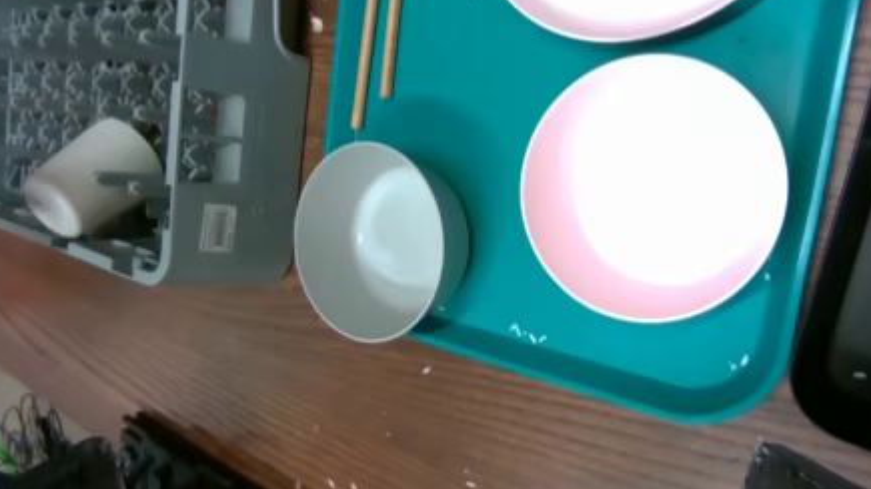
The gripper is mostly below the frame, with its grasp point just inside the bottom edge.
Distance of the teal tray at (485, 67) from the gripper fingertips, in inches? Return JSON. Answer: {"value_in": 12.9}
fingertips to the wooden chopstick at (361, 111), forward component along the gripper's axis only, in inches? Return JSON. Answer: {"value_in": 14.6}
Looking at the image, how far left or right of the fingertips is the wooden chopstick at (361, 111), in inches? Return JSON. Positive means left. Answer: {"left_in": 1.9}
